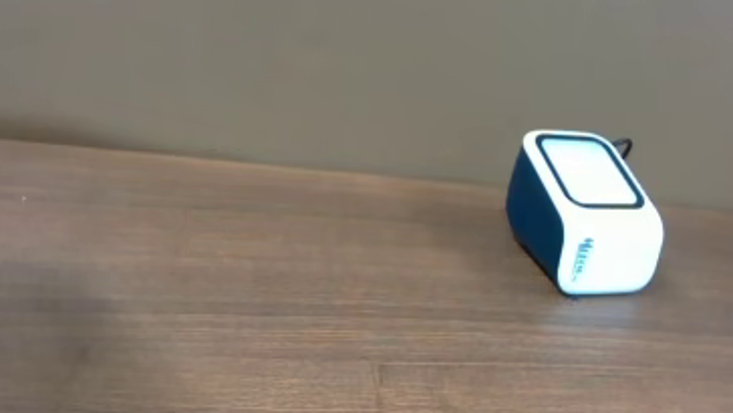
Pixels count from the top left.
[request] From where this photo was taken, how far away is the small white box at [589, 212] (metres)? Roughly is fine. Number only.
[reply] 0.48
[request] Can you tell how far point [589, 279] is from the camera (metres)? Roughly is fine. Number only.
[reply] 0.48
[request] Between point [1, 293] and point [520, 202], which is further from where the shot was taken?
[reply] point [520, 202]
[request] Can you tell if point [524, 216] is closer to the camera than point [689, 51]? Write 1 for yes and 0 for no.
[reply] 1
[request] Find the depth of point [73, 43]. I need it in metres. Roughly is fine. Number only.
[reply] 0.57
